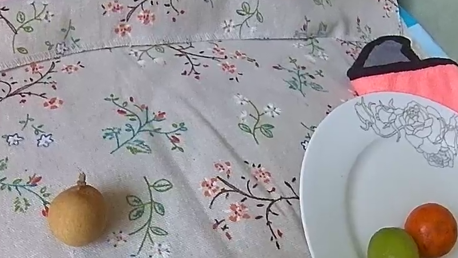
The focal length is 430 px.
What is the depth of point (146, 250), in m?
0.199
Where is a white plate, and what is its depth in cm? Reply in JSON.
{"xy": [383, 156], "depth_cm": 26.2}
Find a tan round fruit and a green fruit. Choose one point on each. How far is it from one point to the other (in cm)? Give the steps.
Tan round fruit: pixel (78, 210), depth: about 17.7 cm
Green fruit: pixel (393, 254), depth: about 20.0 cm
Offset in the image plane: about 14.9 cm
Depth offset = 20.0 - 17.7 = 2.3 cm
Distance = sqrt(offset in the image plane^2 + depth offset^2) = sqrt(14.9^2 + 2.3^2) = 15.1 cm
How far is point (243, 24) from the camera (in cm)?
31.1
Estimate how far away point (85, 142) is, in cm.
22.2
